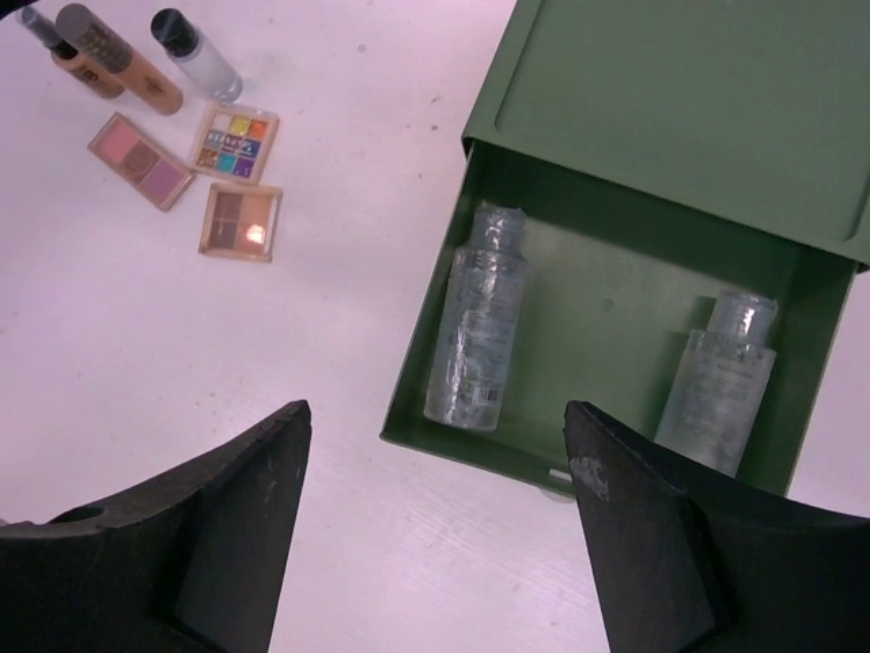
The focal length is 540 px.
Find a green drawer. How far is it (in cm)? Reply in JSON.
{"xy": [677, 143], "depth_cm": 23.5}
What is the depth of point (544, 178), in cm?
30.8
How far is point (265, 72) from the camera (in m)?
0.51
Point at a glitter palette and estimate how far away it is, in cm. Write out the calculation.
Pixel: (237, 135)
Opposite edges: (221, 179), (245, 106)
Size in the image = sqrt((245 - 221)**2 + (179 - 106)**2) = 77 px
Real size ~ 7.3 cm
Depth = focal length * real size / size in the image = 540 * 7.3 / 77 = 51.2 cm
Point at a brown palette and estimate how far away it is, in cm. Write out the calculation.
Pixel: (239, 223)
Opposite edges: (234, 258), (246, 187)
Size in the image = sqrt((246 - 234)**2 + (258 - 187)**2) = 72 px
Real size ~ 6.7 cm
Depth = focal length * real size / size in the image = 540 * 6.7 / 72 = 50.2 cm
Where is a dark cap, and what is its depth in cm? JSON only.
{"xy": [173, 30], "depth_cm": 42.0}
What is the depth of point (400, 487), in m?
0.45
